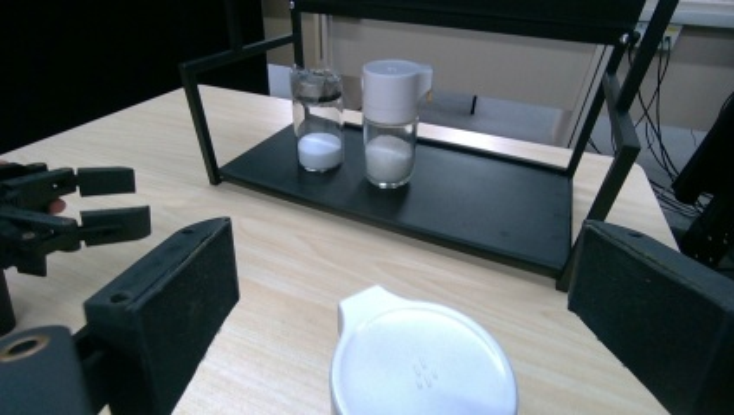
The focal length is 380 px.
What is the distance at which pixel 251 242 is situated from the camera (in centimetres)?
36.6

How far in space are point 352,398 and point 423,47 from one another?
1.749 meters

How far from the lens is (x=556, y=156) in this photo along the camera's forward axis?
542 mm

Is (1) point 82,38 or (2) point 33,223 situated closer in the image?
(2) point 33,223

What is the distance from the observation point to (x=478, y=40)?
1568 millimetres

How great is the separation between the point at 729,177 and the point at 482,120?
1.304 metres

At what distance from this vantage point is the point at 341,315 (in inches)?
5.51

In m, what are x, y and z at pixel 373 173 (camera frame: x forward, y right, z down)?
(0.420, 0.007, -0.038)

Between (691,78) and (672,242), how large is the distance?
1398mm

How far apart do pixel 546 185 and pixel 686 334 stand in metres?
0.412

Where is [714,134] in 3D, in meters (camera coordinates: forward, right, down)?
(1.132, 1.053, -0.223)

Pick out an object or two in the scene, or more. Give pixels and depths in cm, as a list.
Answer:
- lid [423, 363]: 12.3 cm

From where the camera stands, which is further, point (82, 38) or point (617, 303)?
point (82, 38)

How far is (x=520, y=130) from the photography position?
7.165 feet

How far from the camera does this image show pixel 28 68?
1.003 meters

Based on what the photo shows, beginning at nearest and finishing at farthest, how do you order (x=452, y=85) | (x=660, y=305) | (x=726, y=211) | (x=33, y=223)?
(x=660, y=305) → (x=33, y=223) → (x=726, y=211) → (x=452, y=85)

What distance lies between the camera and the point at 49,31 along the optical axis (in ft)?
3.389

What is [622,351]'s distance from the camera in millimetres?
80
